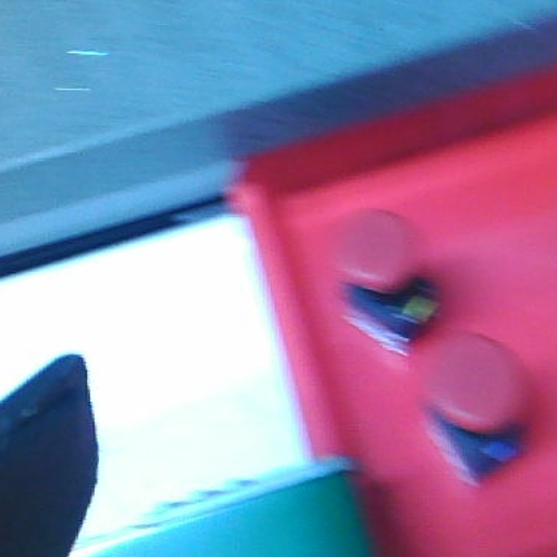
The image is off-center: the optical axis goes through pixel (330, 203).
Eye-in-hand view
1. Hey, could you tell me where the red button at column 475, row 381 sits relative to the gripper camera? Give me x, y, z in cm, with the axes defined as x forward, y left, z up.
(28.1, -5.6, -6.9)
